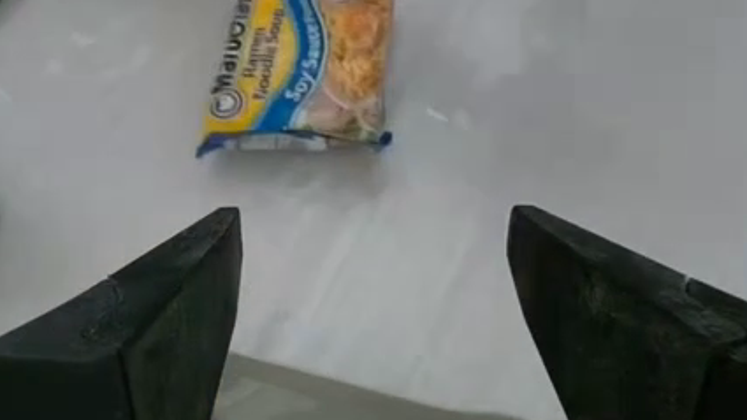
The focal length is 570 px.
Q: lateral offset of the blue-and-yellow noodle packet from the end effector's fingertips.
Options: 2.8 centimetres to the right | 2.8 centimetres to the left
=> 2.8 centimetres to the left
Teleop check — nudging the hand 42 centimetres forward, would it still be short of the blue-and-yellow noodle packet?
Options: Yes | No
=> No
